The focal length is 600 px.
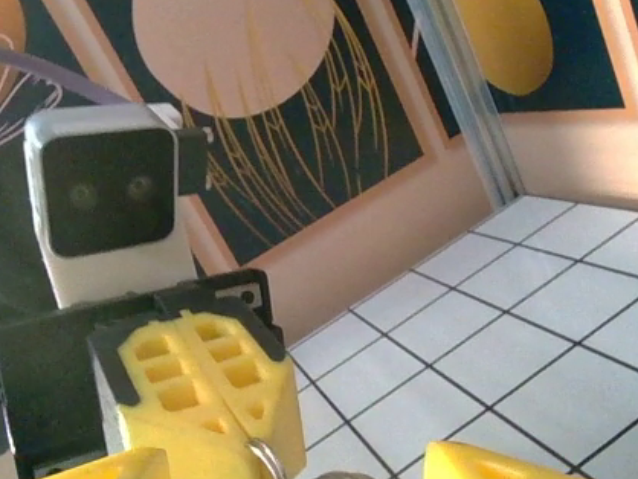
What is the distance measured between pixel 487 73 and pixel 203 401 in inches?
30.39

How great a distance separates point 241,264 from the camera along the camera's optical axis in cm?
79.6

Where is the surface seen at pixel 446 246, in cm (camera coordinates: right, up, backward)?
(17.2, -1.0, -83.1)

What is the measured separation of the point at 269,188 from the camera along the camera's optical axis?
797 millimetres

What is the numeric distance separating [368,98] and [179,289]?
66.5cm

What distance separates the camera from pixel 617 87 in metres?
0.655

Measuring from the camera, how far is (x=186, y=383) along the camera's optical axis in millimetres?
159

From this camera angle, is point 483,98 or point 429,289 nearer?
point 429,289

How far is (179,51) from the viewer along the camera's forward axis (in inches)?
28.82

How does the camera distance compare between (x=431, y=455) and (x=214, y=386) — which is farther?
(x=214, y=386)

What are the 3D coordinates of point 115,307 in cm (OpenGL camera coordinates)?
(-6.8, -2.3, -19.6)

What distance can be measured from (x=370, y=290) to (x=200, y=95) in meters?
0.353

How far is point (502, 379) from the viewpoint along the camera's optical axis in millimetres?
545

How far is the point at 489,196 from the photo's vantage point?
0.914m

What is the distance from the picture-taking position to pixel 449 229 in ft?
2.934

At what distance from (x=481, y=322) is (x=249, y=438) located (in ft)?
1.735

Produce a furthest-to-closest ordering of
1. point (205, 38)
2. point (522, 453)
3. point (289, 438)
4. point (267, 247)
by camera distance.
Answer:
point (267, 247)
point (205, 38)
point (522, 453)
point (289, 438)

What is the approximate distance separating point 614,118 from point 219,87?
1.505 feet

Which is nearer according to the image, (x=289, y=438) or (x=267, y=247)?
(x=289, y=438)

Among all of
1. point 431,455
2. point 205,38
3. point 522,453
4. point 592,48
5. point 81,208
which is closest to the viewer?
point 431,455

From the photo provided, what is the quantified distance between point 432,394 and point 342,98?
0.421 m

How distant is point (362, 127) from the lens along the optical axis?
0.829m

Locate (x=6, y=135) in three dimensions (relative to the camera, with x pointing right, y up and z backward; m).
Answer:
(-0.360, 0.121, -0.676)
